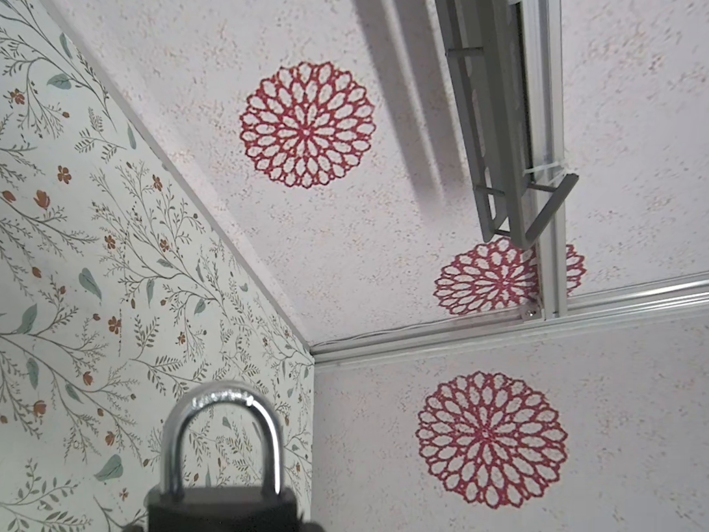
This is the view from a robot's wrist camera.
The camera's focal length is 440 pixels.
Question: Report the depth value at point (336, 383). Round it.
Answer: roughly 89 cm

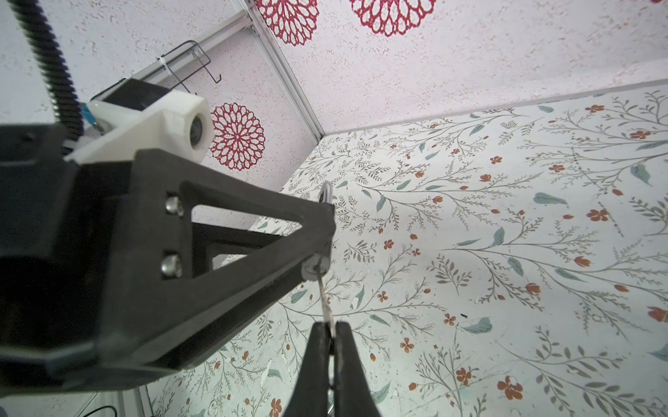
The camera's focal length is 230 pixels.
Question: Report the depth value at point (447, 132). Round it.
Answer: roughly 48 cm

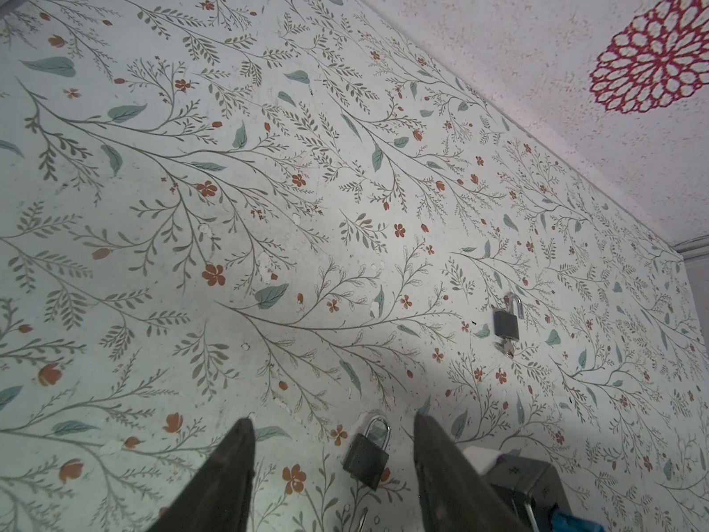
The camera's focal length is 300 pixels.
Question: Report the depth value at point (490, 247). Round it.
Answer: roughly 42 cm

